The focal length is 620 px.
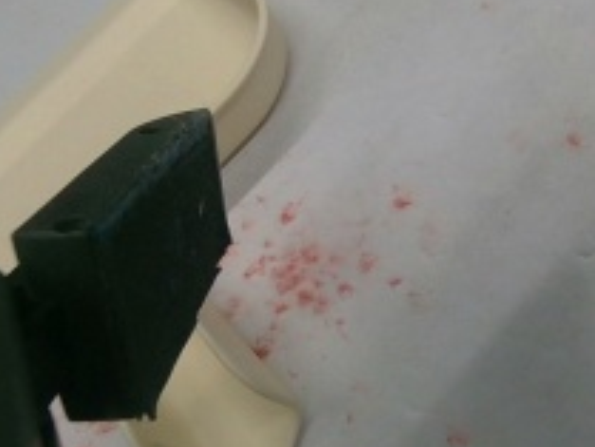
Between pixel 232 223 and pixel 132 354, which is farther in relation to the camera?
pixel 232 223

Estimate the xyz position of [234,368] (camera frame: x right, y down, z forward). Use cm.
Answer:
(-1.2, 3.1, 13.9)

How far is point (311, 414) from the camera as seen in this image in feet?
0.481

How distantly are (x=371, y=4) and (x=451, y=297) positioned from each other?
0.101 metres

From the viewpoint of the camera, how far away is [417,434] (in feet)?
0.438

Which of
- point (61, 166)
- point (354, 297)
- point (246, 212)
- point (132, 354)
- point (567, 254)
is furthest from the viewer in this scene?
point (61, 166)

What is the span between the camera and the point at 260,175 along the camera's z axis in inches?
7.20

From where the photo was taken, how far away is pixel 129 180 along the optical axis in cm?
8.6

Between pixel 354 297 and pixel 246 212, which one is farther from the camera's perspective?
pixel 246 212

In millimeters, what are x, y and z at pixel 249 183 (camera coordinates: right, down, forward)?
(-13, -12, 183)

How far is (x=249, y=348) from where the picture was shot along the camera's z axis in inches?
6.16

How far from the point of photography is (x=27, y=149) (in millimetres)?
232

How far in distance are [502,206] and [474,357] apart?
0.121 feet

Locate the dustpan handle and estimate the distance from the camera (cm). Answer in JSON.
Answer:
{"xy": [223, 431], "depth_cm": 15.3}

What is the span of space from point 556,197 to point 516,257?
18mm

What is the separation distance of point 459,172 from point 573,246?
0.115ft

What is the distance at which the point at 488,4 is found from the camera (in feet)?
0.562

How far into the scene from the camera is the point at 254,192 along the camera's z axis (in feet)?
0.595
